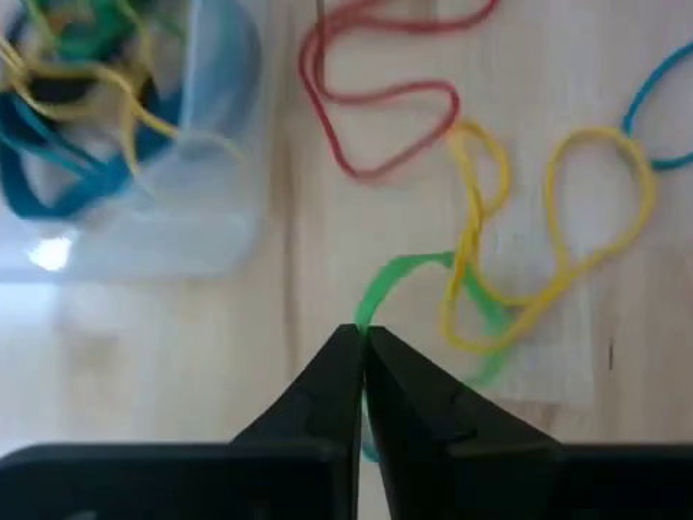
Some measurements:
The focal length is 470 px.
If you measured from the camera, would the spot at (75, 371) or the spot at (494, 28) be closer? spot at (494, 28)
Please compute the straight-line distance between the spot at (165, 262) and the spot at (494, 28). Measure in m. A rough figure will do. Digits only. 0.15
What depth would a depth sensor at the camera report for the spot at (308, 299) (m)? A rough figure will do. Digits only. 0.17
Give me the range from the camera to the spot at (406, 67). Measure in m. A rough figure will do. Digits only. 0.17
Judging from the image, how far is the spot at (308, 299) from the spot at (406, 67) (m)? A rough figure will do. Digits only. 0.09
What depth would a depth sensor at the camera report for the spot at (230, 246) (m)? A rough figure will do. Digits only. 0.19
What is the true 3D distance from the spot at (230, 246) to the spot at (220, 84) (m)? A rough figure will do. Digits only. 0.06
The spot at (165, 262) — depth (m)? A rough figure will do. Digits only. 0.19
